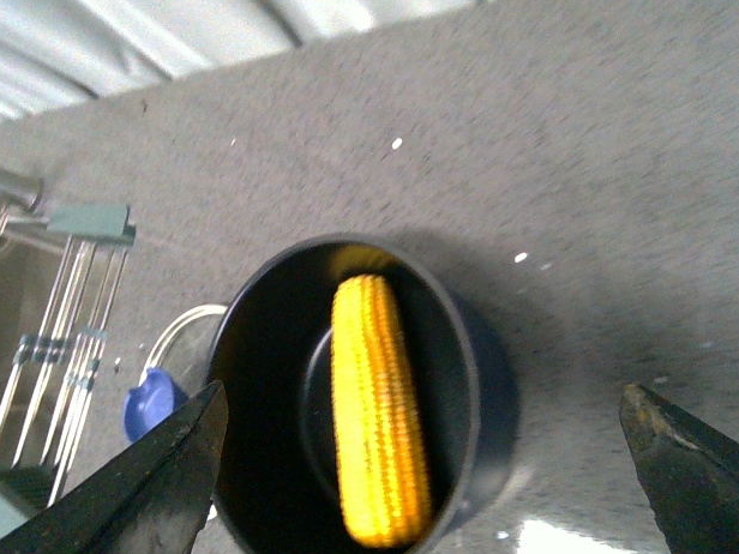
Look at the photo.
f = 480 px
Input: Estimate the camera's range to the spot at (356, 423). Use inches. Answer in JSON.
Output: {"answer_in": 10.1}
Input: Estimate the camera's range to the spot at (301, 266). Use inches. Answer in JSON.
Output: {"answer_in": 11.2}
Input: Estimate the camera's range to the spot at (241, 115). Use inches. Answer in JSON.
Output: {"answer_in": 18.5}
